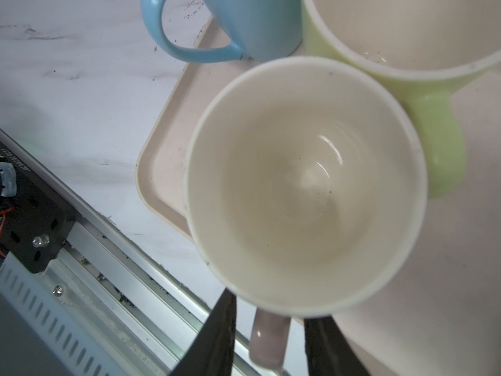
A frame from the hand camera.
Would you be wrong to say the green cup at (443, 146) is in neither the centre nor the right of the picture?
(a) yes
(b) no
a
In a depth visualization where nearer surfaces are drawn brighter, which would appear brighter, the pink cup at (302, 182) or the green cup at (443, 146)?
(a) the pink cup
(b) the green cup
b
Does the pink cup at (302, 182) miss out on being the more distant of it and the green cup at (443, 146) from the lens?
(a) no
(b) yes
a
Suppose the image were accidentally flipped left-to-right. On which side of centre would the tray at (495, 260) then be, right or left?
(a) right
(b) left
b
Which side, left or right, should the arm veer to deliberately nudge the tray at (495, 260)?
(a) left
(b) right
b
